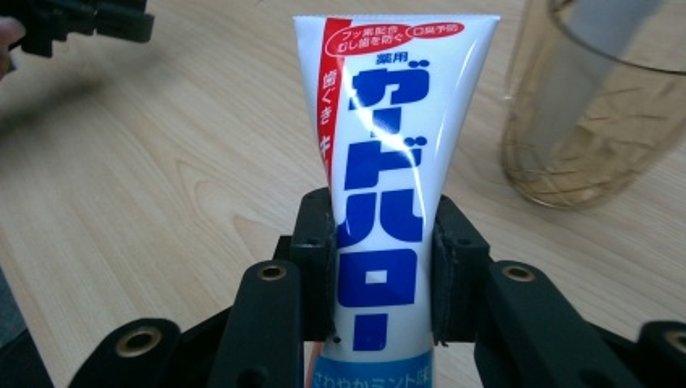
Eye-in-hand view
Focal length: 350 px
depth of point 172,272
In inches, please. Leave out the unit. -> 8.3
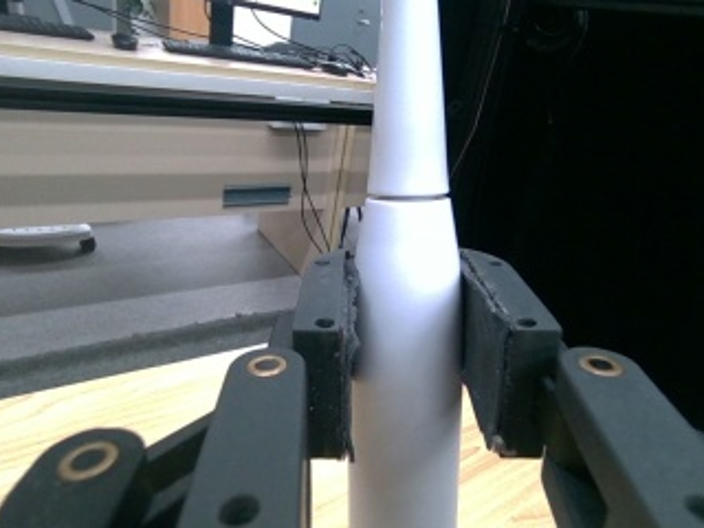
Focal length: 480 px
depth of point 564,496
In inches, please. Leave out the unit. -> 2.6
